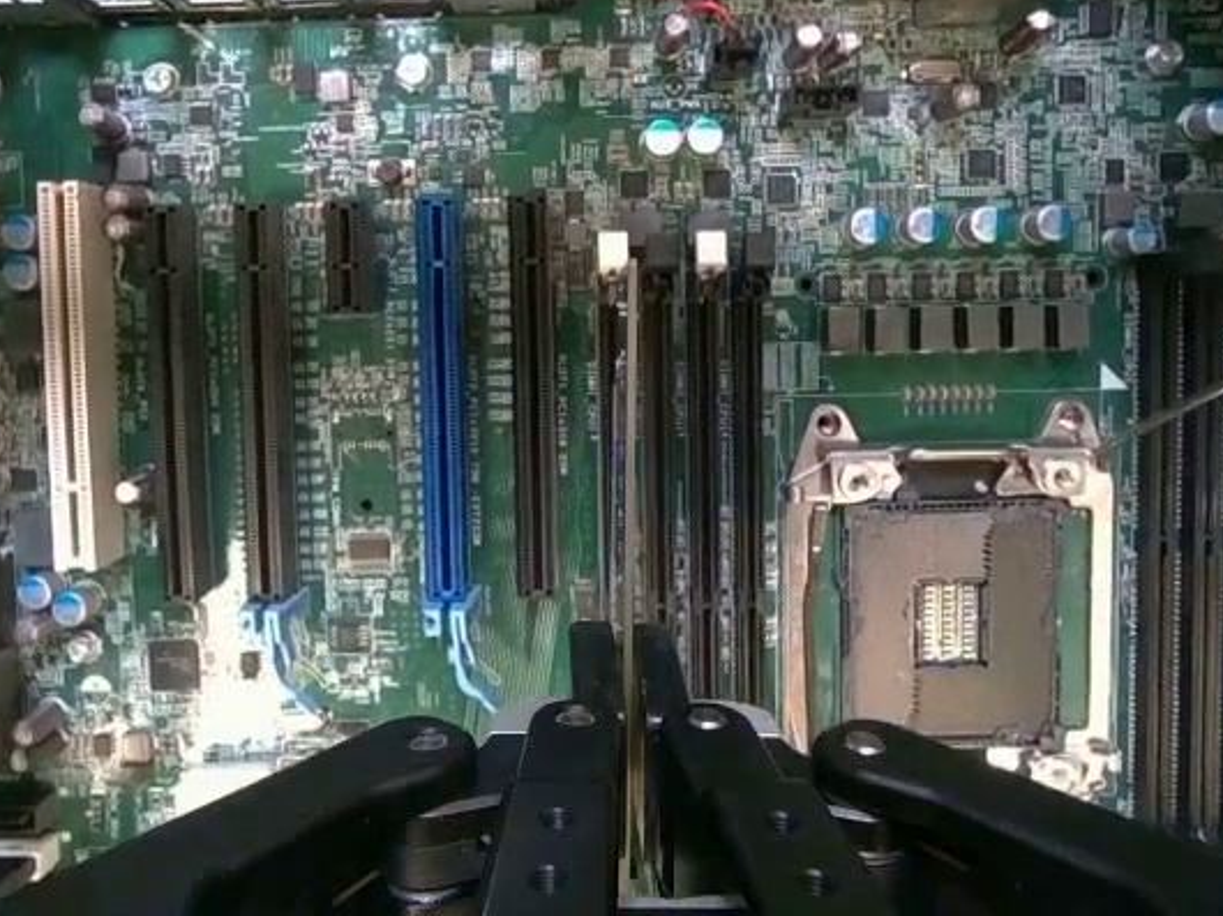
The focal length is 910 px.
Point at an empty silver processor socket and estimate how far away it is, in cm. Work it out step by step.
Position in the image: (942, 605)
Edge pixels: (788, 572), (1115, 572)
Size in the image = 1115 - 788 = 327 px
Real size ≈ 7.6 cm
Distance from the camera = focal length * real size / size in the image = 910 * 7.6 / 327 = 21.1 cm
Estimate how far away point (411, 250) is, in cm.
20.8
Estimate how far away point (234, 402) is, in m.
0.21
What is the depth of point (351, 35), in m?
0.21
